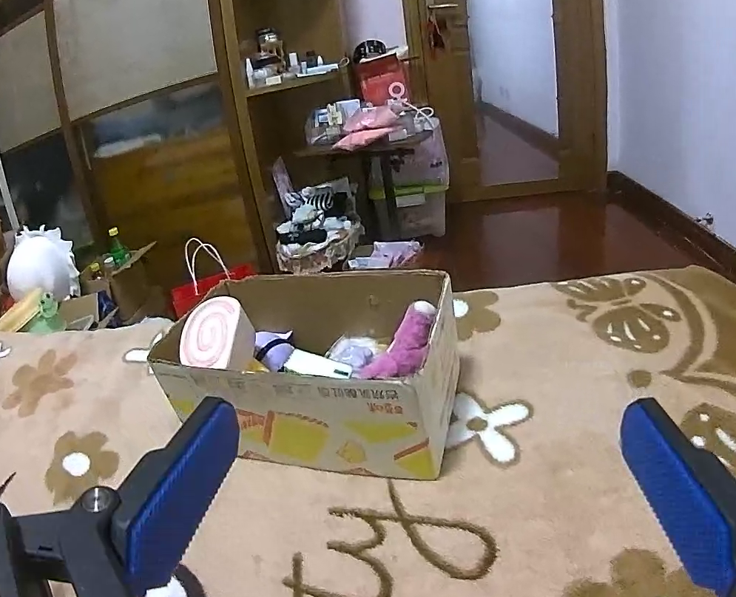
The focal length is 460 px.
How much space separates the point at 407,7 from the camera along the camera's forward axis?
5.382ft

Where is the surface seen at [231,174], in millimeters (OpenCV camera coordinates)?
(-480, -421, 1496)

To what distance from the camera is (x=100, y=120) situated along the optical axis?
141.7 centimetres

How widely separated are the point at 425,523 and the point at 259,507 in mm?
139

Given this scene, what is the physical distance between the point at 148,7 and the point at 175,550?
1.61 metres

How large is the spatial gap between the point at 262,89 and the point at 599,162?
5.286 ft

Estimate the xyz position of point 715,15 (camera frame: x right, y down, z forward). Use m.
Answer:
(1.097, -0.920, 0.937)

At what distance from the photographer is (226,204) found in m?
1.55

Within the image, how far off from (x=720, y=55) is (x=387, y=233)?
137.9 cm

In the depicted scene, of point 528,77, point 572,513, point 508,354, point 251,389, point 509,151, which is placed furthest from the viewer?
point 509,151

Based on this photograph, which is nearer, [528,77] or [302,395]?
[302,395]

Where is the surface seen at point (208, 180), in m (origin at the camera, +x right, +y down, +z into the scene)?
(-0.573, -0.406, 1.517)

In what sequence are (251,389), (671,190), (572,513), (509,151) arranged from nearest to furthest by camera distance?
(572,513)
(251,389)
(671,190)
(509,151)

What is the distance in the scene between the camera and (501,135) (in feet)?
6.49

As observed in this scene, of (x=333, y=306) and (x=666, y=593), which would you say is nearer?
(x=666, y=593)

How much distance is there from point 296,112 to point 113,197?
0.79 meters

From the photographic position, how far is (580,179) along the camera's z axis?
6.602 feet

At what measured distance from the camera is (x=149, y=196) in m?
1.56

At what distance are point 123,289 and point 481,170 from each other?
1591mm

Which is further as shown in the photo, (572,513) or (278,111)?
(278,111)

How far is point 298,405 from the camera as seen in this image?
0.33 metres

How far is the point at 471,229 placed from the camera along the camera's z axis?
188.2 centimetres

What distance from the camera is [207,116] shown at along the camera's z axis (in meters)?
1.42
